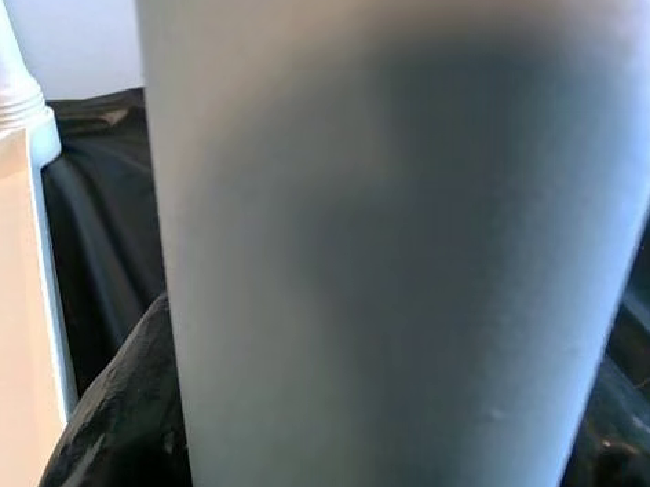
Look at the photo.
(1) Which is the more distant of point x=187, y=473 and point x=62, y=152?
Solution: Ranking point x=187, y=473 and point x=62, y=152 by depth, the farther comes out as point x=62, y=152.
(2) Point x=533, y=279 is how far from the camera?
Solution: The range from the camera to point x=533, y=279 is 5.3 cm.
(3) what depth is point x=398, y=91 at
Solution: The photo places point x=398, y=91 at a depth of 4.5 cm.
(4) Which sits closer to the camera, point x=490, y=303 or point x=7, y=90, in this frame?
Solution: Measured from the camera, the closer of point x=490, y=303 and point x=7, y=90 is point x=490, y=303.
